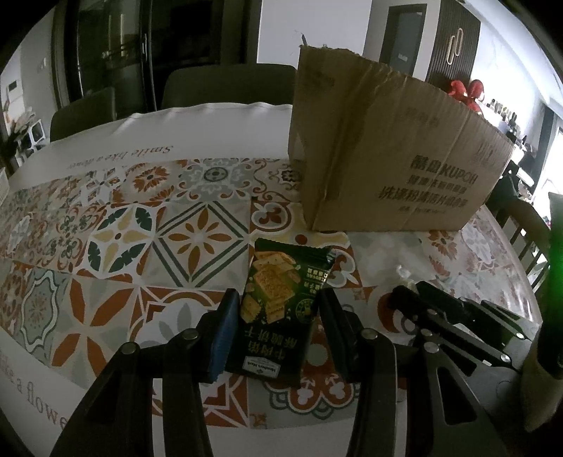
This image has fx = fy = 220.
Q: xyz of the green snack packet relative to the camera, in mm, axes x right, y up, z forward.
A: (4, -21, 121)
